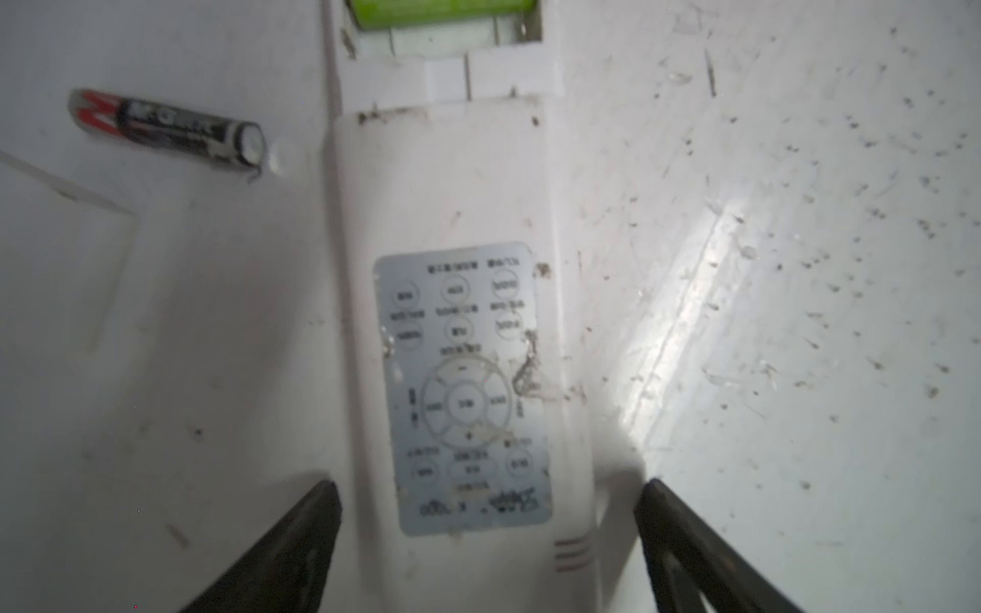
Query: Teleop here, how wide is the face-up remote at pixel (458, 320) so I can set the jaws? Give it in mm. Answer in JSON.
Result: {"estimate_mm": 33}
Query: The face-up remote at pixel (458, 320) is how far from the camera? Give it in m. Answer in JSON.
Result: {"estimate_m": 0.078}
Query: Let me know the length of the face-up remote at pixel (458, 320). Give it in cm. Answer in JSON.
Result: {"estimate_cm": 6.1}
